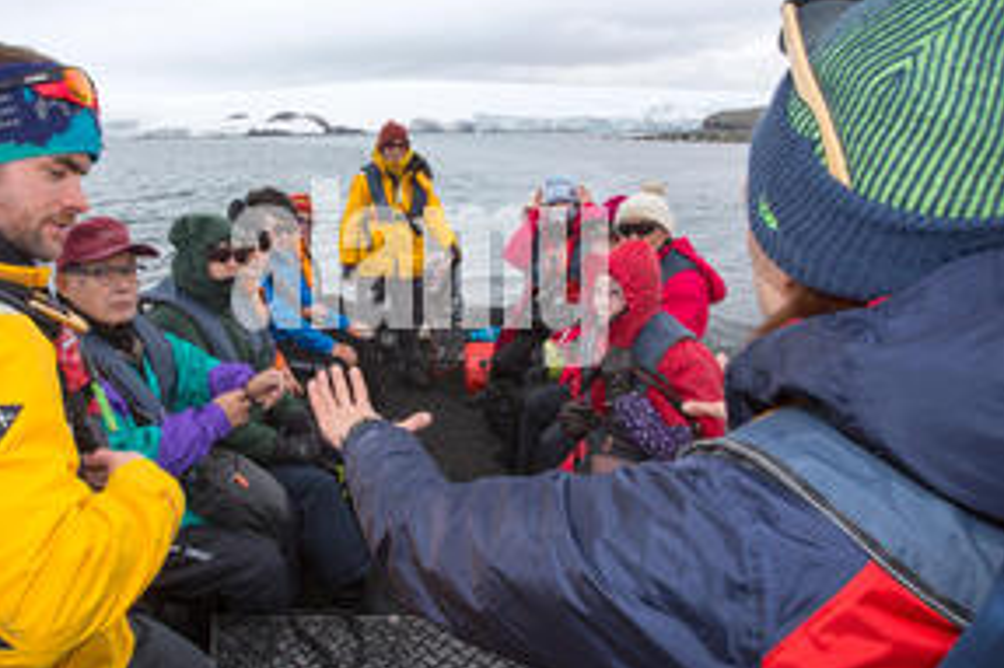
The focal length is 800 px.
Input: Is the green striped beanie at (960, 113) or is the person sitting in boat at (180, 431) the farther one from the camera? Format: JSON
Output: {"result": "person sitting in boat"}
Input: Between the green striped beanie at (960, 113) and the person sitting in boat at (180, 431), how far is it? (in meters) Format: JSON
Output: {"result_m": 1.263}
